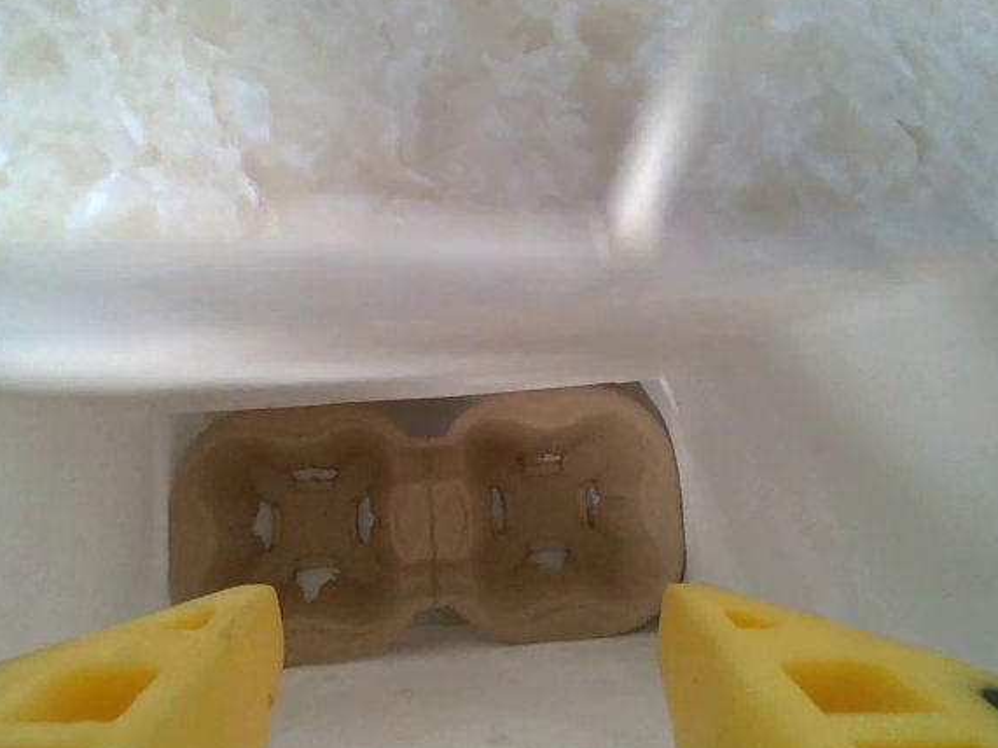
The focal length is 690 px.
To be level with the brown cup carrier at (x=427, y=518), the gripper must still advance 0.172 meters.
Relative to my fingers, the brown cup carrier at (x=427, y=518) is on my left.
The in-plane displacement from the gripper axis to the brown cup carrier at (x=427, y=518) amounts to 0.017 meters left and 0.121 meters down.
